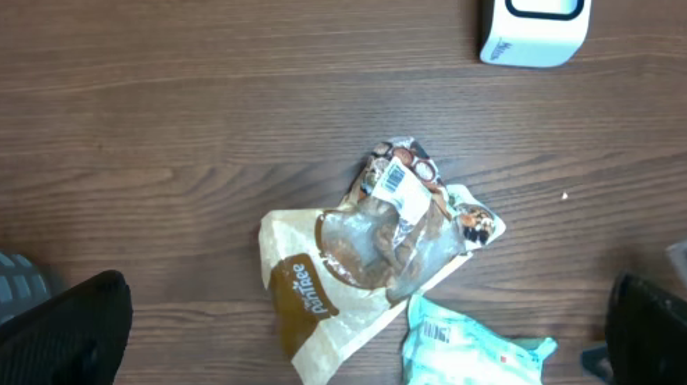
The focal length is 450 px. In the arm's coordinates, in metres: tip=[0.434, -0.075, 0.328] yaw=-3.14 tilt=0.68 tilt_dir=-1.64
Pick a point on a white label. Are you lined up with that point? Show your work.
White label: at (402, 191)
Spot straight below the gripper: (338, 257)
Error right in the image ≈ 0.053 m
Error up in the image ≈ 0.056 m
Image right, in the arm's axes = (cos(yaw), sin(yaw)) = (cos(-3.14), sin(-3.14)) = (-1.000, -0.002)
Image up, in the arm's axes = (-sin(yaw), cos(yaw)) = (0.002, -1.000)
Move = error right × image right + error up × image up = 0.053 × (-1.000, -0.002) + 0.056 × (0.002, -1.000) = (-0.053, -0.056) m
Goal = tip + move = (0.434, -0.075) + (-0.053, -0.056) = (0.381, -0.131) m
Length of the move = √((-0.053)² + (-0.056)²) = 0.077 m
Lined up (within 0.02 m)? 0.077 ≥ 0.02, so no
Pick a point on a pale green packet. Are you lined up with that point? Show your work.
Pale green packet: at (458, 355)
Spot straight below the gripper: (338, 257)
Error right in the image ≈ 0.103 m
Error up in the image ≈ -0.079 m
Image right, in the arm's axes = (cos(yaw), sin(yaw)) = (cos(-3.14), sin(-3.14)) = (-1.000, -0.002)
Image up, in the arm's axes = (-sin(yaw), cos(yaw)) = (0.002, -1.000)
Move = error right × image right + error up × image up = 0.103 × (-1.000, -0.002) + (-0.079) × (0.002, -1.000) = (-0.103, 0.079) m
Goal = tip + move = (0.434, -0.075) + (-0.103, 0.079) = (0.331, 0.004) m
Length of the move = √((-0.103)² + 0.079²) = 0.130 m
Lined up (within 0.02 m)? 0.130 ≥ 0.02, so no
